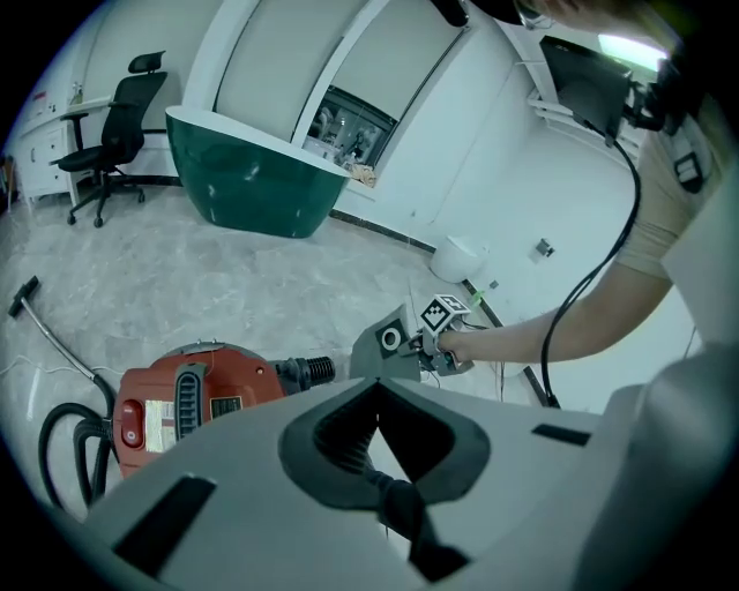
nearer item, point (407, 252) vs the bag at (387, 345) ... The bag at (387, 345)
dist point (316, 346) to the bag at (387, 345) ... 37 cm
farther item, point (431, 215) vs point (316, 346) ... Point (431, 215)
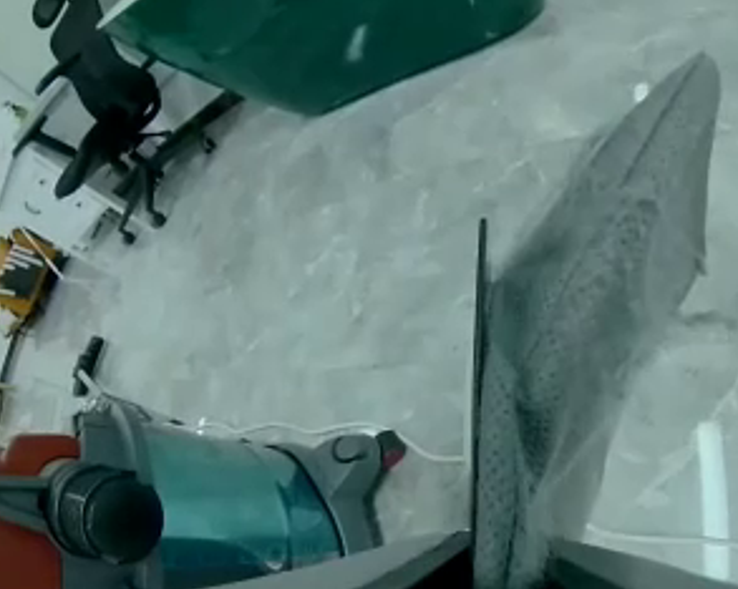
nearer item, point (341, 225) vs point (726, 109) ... Point (726, 109)
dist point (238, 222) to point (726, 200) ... 118 cm
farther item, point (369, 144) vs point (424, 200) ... Point (369, 144)
